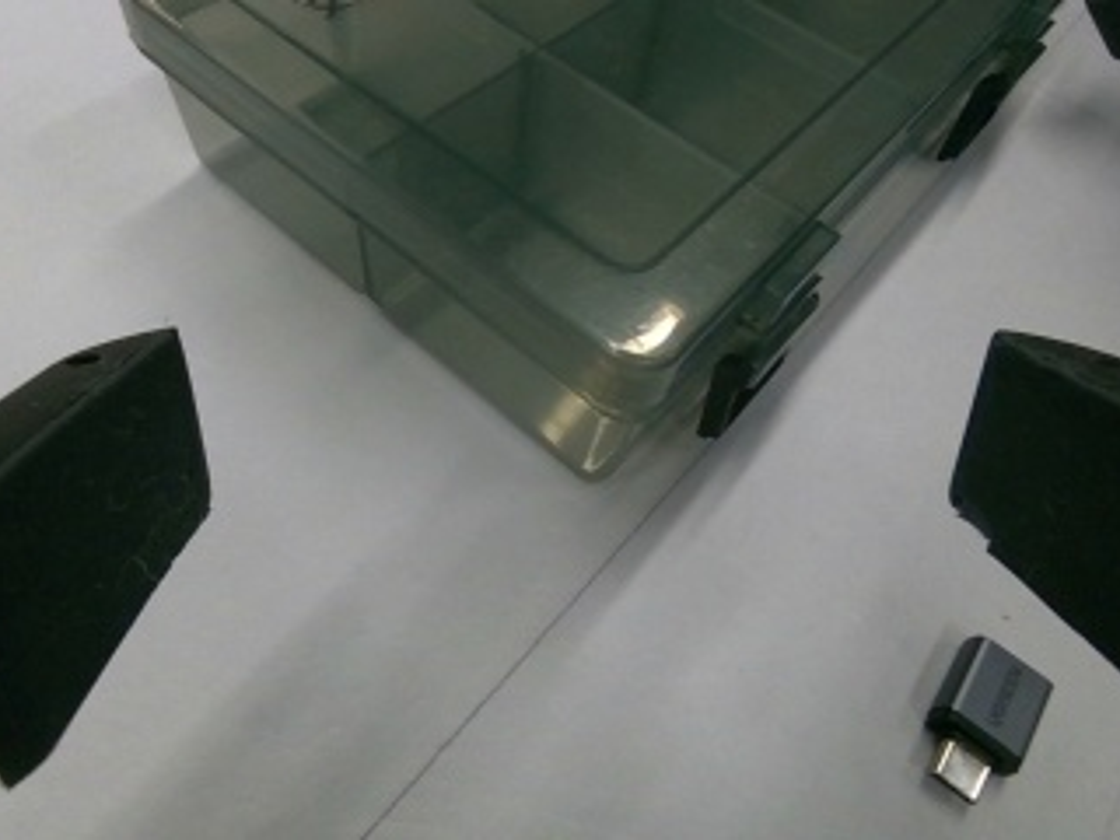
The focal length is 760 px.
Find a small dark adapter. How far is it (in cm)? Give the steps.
Location: (995, 691)
Edges: (951, 785), (1013, 660)
Size in the image = √((1013 − 951)² + (785 − 660)²) = 140 px
Real size ≈ 2.5 cm
Depth = focal length × real size ÷ size in the image = 760 × 2.5 ÷ 140 = 13.6 cm
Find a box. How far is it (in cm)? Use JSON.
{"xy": [603, 180], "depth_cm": 13.2}
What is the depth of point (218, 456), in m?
0.148
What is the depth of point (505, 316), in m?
0.123
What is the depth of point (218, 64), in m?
0.139
